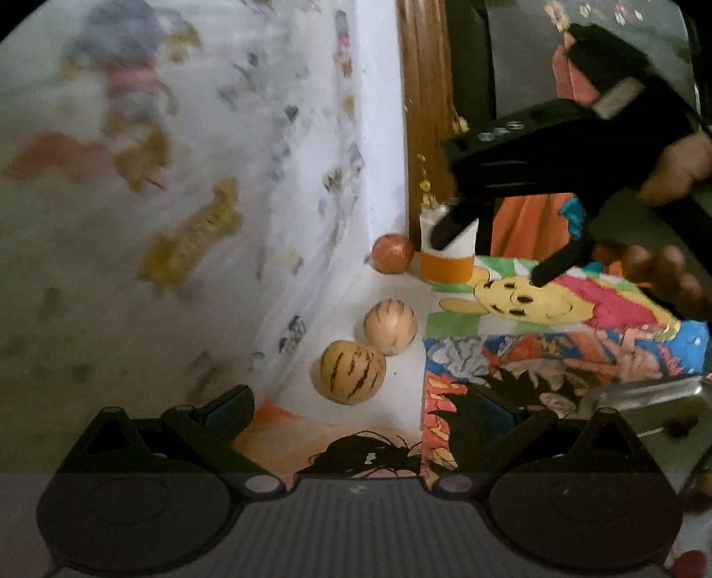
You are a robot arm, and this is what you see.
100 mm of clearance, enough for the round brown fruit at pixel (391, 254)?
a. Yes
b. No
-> a
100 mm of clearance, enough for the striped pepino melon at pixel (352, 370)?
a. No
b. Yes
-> b
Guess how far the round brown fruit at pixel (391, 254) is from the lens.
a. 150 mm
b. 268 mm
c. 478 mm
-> c
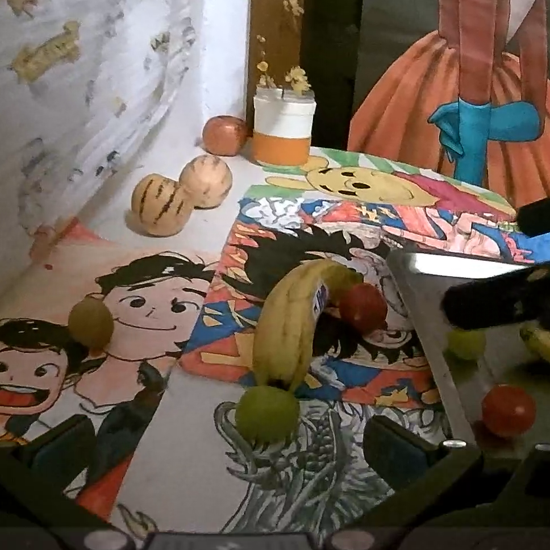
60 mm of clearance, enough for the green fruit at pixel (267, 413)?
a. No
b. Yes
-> b
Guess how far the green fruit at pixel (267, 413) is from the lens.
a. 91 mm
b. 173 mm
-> b
